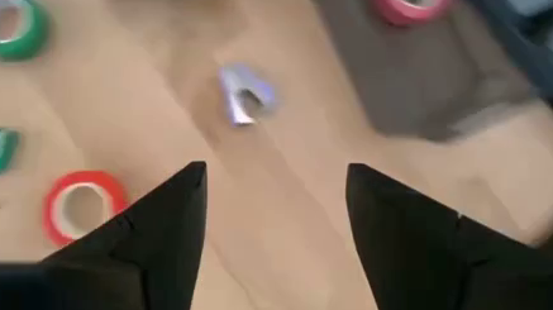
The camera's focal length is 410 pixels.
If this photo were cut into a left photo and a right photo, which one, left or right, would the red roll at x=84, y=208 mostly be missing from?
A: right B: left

A: right

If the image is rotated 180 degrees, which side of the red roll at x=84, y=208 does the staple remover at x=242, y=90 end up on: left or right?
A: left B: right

A: left

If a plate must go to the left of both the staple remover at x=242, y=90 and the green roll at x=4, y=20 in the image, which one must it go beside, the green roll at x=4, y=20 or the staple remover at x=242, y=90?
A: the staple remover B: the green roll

B: the green roll

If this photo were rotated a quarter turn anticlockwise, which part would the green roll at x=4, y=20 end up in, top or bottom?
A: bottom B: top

A: bottom

